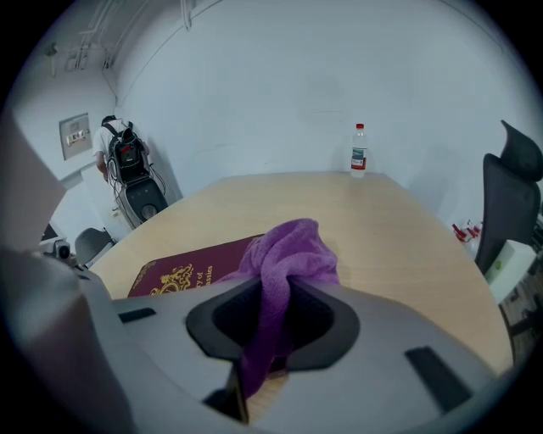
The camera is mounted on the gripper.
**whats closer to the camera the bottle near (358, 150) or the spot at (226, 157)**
The bottle near (358, 150).

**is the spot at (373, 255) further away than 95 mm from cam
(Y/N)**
Y.

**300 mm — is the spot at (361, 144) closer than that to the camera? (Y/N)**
N.

